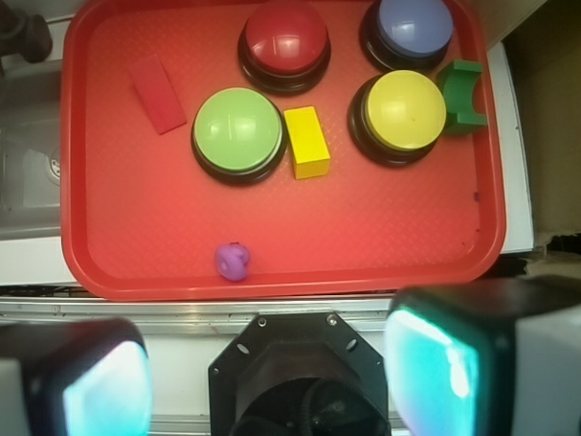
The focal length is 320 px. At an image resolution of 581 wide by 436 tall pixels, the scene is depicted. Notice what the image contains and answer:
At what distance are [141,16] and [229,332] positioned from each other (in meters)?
0.316

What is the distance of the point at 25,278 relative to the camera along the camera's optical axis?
0.265 m

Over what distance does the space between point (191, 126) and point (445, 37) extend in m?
0.247

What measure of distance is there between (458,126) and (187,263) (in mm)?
281

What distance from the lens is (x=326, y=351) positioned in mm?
245

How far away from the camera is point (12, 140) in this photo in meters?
0.274

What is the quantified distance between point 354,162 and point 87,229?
0.843 ft

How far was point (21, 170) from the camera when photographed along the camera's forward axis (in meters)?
0.273

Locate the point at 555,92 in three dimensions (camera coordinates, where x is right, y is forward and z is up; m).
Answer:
(0.259, 0.294, 0.122)

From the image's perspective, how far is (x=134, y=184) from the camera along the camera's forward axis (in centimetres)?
28.2

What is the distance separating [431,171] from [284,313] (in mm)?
195

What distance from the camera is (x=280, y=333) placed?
259mm

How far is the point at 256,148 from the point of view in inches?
10.42

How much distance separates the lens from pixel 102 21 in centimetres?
29.0

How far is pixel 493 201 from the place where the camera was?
0.304 m

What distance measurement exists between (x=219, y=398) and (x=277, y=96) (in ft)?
0.891

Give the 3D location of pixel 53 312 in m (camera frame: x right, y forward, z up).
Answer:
(-0.218, 0.265, -0.087)

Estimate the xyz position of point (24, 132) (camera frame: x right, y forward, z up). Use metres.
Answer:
(-0.257, 0.276, 0.084)
